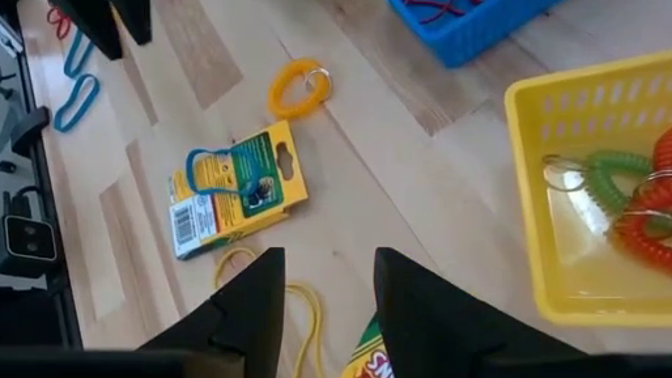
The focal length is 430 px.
A crop window starts centred on the image; to bring it closer to the yellow bin @ [604, 106], should it slide left or right?
Answer:
Right.
If x were measured leftward from the right edge, which of the yellow bin @ [604, 106] and the image centre would have the higher x, the centre or the object?
Answer:
The centre.
